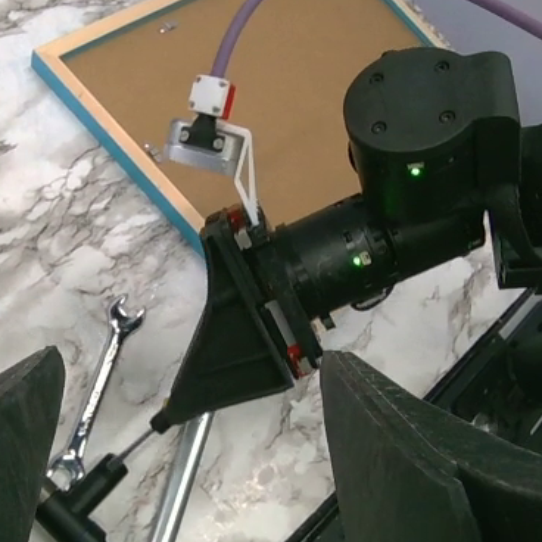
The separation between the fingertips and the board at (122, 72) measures 17.1 inches.
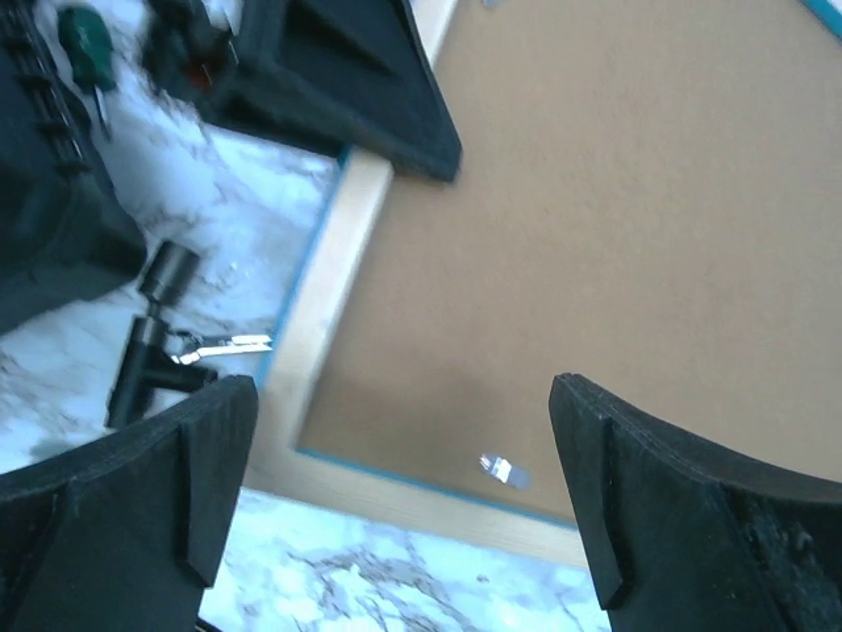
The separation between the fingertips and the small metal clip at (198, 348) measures 10.0 inches.
